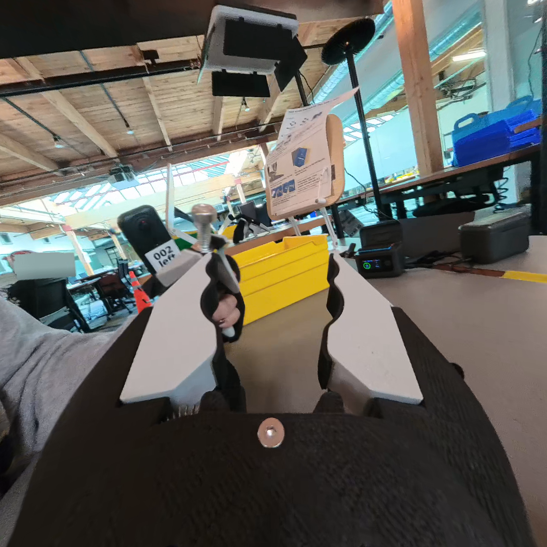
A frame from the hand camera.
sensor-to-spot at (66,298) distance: 7.7 feet
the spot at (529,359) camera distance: 0.6 feet
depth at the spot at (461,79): 12.0 feet
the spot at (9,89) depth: 8.6 feet
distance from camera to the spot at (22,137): 12.5 feet
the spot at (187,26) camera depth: 6.4 feet
